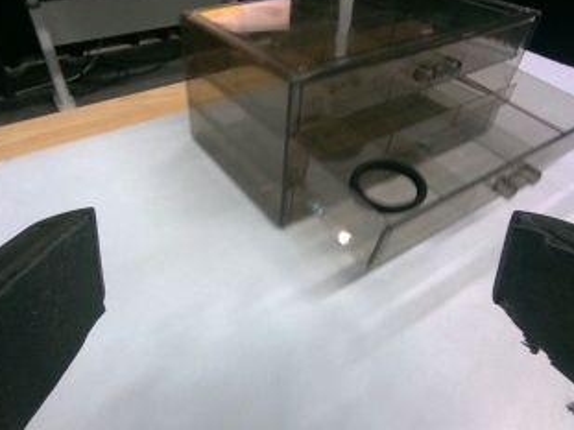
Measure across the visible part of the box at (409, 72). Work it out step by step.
Actual span ≈ 25.8 cm
Edge pixels: (225, 171), (528, 9)
Apparent span = sqrt((528 - 225)^2 + (171 - 9)^2) = 344 px
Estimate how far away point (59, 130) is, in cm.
38.8
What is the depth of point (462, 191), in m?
0.209
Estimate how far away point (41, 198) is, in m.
0.287
